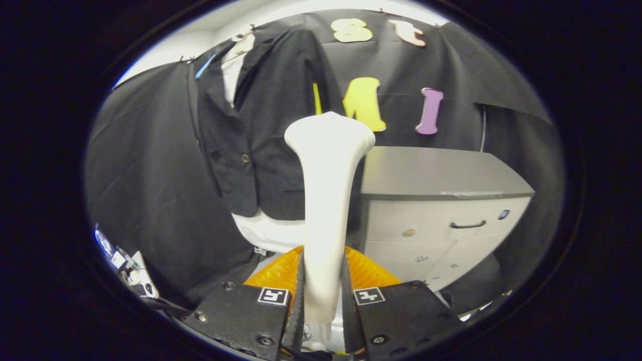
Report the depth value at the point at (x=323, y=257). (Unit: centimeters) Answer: 10.7 centimeters.
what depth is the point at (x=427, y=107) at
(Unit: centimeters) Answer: 51.5 centimeters.
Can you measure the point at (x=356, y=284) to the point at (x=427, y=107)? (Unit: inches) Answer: 29.6 inches.
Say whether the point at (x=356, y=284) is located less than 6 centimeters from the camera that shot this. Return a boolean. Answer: False
